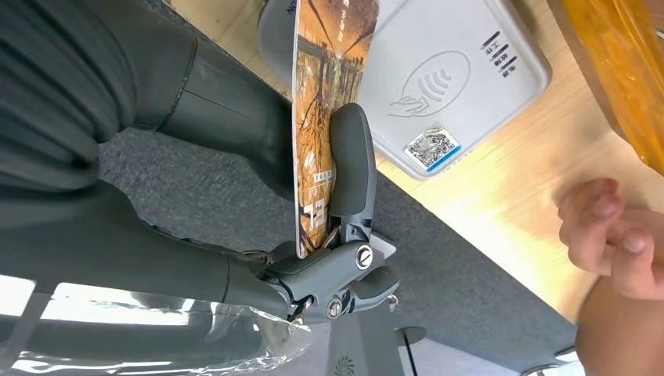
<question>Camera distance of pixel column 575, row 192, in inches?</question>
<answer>10.7 in.</answer>
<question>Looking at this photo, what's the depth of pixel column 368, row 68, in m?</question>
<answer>0.158 m.</answer>
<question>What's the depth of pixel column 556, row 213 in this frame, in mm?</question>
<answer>295 mm.</answer>
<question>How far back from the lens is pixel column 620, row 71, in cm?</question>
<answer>15.1 cm.</answer>
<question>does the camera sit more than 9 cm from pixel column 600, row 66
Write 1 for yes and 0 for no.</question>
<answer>1</answer>
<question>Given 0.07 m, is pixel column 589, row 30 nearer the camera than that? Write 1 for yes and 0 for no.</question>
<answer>0</answer>
